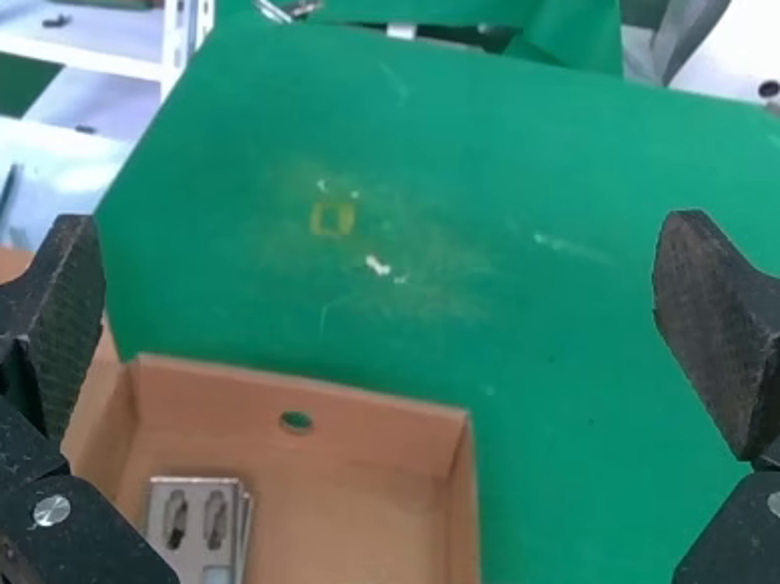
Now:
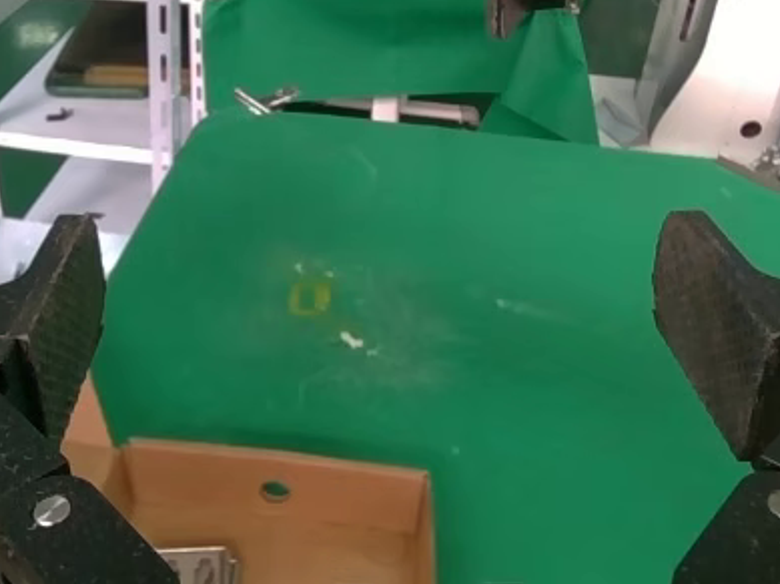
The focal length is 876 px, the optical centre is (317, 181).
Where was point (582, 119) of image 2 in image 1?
[610, 59]
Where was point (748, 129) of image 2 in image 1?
[767, 88]
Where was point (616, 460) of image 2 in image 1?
[662, 412]
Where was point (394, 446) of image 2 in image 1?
[423, 382]
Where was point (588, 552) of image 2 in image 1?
[632, 509]
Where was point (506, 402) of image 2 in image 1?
[544, 343]
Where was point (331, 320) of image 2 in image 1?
[356, 243]
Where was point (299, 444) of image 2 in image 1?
[320, 373]
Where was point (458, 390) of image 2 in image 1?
[492, 326]
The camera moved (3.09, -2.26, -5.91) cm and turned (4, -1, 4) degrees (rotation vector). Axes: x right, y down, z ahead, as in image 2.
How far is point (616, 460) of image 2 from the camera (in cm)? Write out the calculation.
Same point in image 1: (662, 412)
Lens distortion: small
With the camera's turn undone = (662, 412) rotated by (-4, 1, -4) degrees = (705, 455)
Disparity in x = 705 − 616 = 89 px
Pixels from centre = 705 − 317 = 388 px
Depth = (focal length × move right − pixels from centre × move ahead) / disparity = (876 × 3.09 − 388 × (-5.91)) / 89 = (2706.84 − (-2293.08)) / 89 = 4999.92 / 89 = 56.2 cm
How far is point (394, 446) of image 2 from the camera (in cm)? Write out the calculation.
Same point in image 1: (423, 382)
Lens distortion: small
With the camera's turn undone = (423, 382) rotated by (-4, 1, -4) degrees = (457, 439)
Disparity in x = 457 − 394 = 63 px
Pixels from centre = 457 − 317 = 140 px
Depth = (focal length × move right − pixels from centre × move ahead) / disparity = (876 × 3.09 − 140 × (-5.91)) / 63 = (2706.84 − (-827.4)) / 63 = 3534.24 / 63 = 56.1 cm
